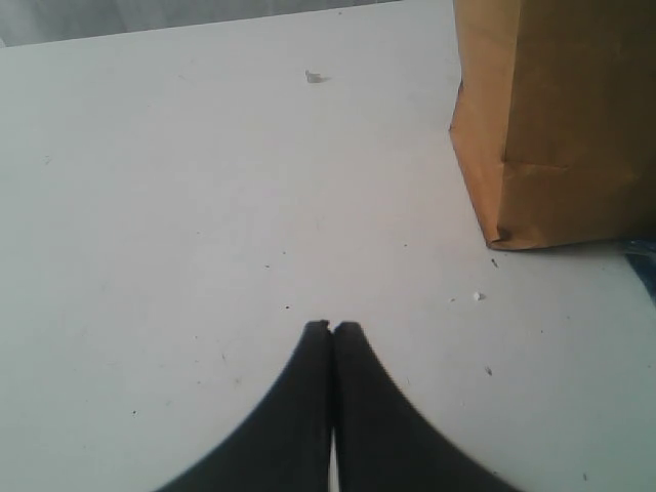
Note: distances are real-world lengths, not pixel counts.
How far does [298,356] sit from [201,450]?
7.04 inches

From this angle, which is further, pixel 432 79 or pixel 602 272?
pixel 432 79

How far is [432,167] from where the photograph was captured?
0.40 metres

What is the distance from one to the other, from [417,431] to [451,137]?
0.37m

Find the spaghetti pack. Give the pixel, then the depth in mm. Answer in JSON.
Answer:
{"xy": [645, 257], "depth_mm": 302}

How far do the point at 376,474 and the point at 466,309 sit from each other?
0.24m

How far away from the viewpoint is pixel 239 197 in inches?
15.44

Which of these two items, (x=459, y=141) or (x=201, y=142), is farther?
(x=201, y=142)

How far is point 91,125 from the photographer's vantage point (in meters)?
0.51

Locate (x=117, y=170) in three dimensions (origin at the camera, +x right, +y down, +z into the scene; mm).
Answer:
(-180, -45, 438)

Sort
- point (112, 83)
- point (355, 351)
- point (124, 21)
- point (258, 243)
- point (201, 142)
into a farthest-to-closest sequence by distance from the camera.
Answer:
point (124, 21), point (112, 83), point (201, 142), point (258, 243), point (355, 351)

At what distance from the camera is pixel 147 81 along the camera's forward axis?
57.0cm

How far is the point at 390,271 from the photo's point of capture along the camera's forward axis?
318 millimetres

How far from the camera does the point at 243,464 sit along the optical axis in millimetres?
64

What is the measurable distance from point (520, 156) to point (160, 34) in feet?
1.84

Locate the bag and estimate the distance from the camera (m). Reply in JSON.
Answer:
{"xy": [564, 123], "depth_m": 0.253}

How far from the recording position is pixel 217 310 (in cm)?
30.9

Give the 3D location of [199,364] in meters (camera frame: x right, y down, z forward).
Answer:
(-0.070, 0.078, 0.282)

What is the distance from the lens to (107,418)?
263mm
